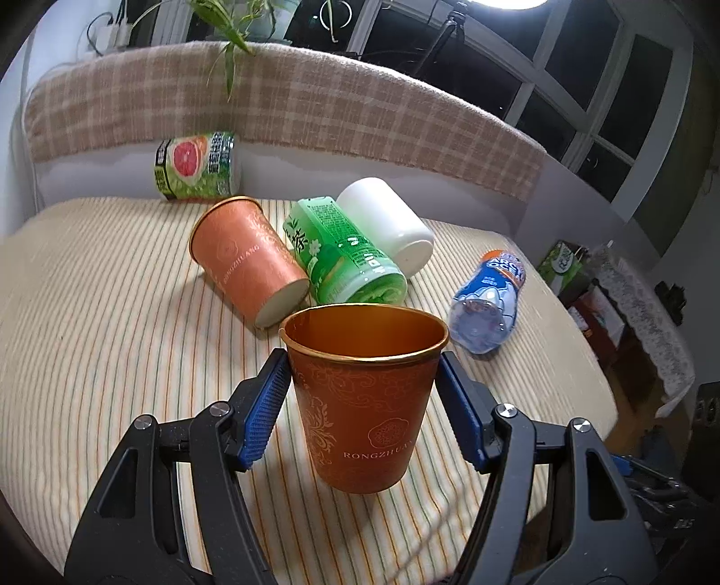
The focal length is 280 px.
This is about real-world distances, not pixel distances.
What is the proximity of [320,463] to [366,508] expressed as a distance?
0.06 metres

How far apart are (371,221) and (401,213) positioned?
0.03 meters

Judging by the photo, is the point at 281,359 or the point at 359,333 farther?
the point at 359,333

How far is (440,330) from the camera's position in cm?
11.5

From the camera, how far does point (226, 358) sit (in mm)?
173

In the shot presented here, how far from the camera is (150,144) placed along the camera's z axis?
9.76 inches

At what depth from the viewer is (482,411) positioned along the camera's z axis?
0.07 metres

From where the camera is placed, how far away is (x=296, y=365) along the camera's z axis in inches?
3.92

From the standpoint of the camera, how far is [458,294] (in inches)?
9.36

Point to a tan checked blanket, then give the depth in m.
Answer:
(338,118), 0.310 m

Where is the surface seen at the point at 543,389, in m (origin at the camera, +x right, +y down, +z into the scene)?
(0.201, 0.116, 0.239)

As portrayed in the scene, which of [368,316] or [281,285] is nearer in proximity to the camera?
[368,316]

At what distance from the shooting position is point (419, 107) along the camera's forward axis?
321 millimetres

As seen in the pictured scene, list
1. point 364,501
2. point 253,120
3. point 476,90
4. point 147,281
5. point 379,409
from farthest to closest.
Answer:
point 476,90 > point 253,120 > point 147,281 > point 364,501 > point 379,409

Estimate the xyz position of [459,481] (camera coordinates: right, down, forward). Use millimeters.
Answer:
(72, 143, 153)

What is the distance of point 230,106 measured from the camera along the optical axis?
258 mm

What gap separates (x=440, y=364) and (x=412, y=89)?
0.35m

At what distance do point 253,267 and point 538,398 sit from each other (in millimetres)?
293
